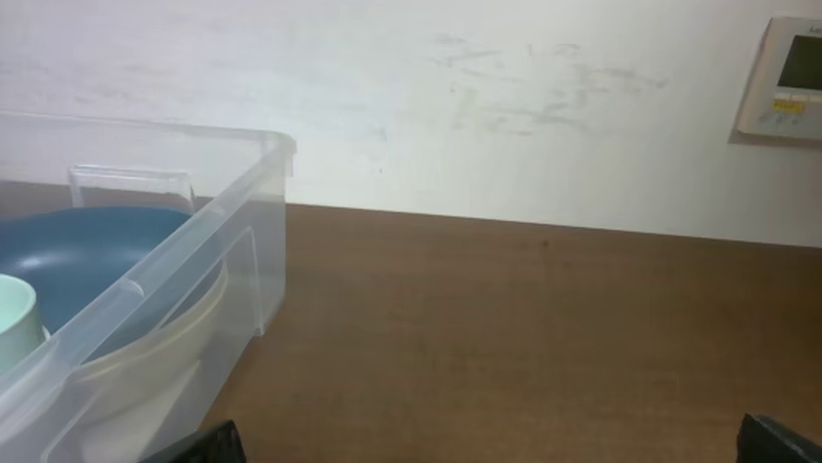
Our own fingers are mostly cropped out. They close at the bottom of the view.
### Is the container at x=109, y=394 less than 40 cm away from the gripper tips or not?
Yes

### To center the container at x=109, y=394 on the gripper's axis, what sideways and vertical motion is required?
Left: 15.0 cm, down: 5.7 cm

